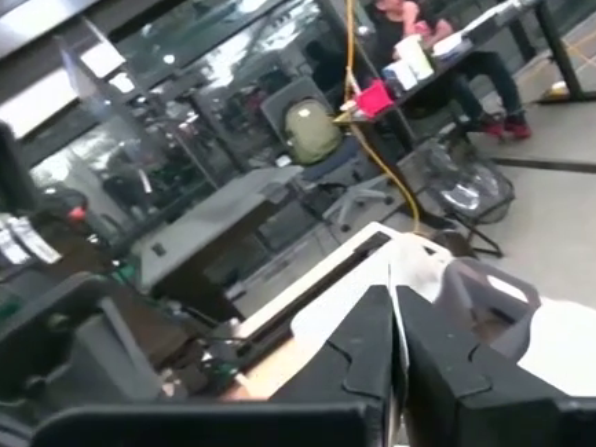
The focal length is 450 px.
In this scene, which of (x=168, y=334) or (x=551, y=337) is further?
(x=168, y=334)

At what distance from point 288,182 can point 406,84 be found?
146.8 cm

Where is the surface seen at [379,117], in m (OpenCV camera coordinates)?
(0.437, -0.564, 2.339)

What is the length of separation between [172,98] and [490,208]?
1540 mm

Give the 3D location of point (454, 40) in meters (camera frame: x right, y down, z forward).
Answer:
(0.874, -1.020, 2.385)

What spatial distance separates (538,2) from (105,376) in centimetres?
290.7

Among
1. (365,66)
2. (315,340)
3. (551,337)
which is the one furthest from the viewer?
(365,66)

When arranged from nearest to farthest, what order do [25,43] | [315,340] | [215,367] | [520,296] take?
1. [520,296]
2. [315,340]
3. [215,367]
4. [25,43]

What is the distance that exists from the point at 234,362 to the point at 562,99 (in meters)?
3.244

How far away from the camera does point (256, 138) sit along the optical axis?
3.641 metres

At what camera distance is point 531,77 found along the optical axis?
3.635 metres

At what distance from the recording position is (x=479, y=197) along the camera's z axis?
2.087 meters

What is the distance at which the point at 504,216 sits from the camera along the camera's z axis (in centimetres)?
223.8

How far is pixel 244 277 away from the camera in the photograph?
143.56 inches

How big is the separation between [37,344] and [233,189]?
1.256 m

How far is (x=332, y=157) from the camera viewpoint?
352.9 cm

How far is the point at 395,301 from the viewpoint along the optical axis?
0.093 m

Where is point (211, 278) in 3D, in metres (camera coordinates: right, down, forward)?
(-0.199, 0.130, 1.079)

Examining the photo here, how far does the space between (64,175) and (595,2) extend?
472.9cm

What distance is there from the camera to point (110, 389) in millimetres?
141

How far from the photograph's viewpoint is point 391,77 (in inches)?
90.04

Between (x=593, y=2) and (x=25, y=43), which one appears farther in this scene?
(x=593, y=2)

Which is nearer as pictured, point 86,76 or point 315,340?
point 315,340
